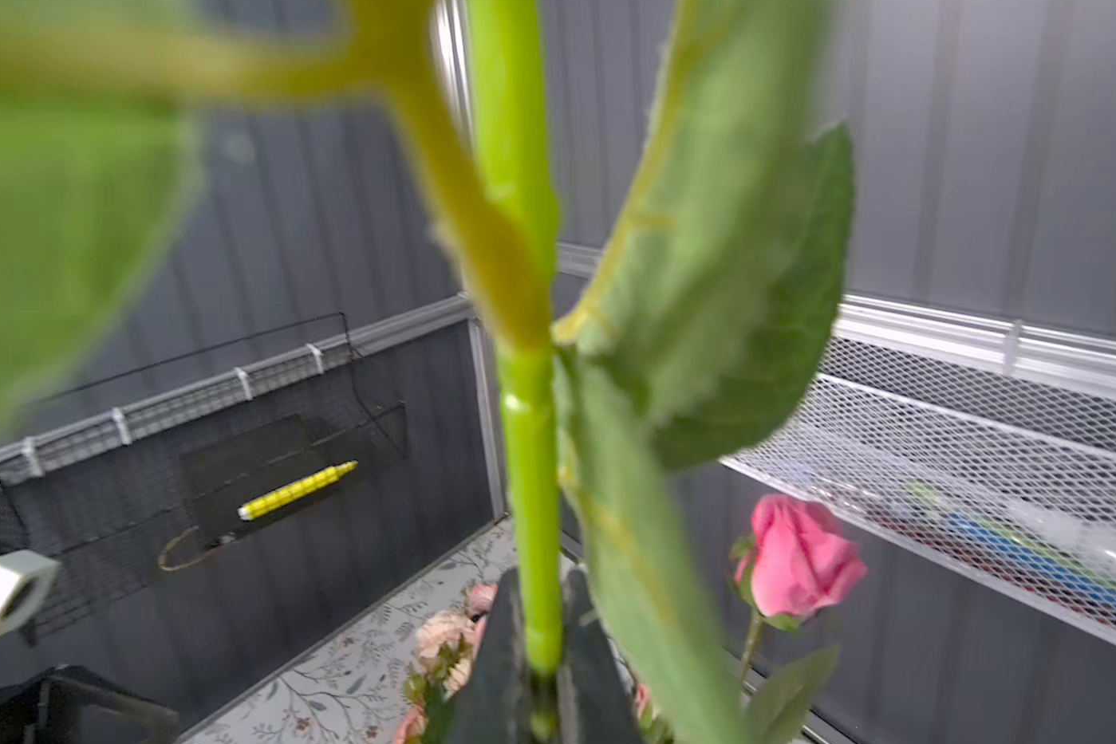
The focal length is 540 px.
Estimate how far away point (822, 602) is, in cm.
25.3
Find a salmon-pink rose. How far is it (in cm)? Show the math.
Location: (806, 571)
Edges: (751, 589), (837, 521)
Apparent size = √((837 - 751)² + (589 - 521)²) = 110 px
True size ≈ 5.3 cm
Distance from the camera = focal length × true size / apparent size = 540 × 5.3 / 110 = 26.0 cm
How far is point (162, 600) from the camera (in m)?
0.662
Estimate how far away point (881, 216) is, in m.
0.437
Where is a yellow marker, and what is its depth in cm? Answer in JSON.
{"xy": [322, 478], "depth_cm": 60.6}
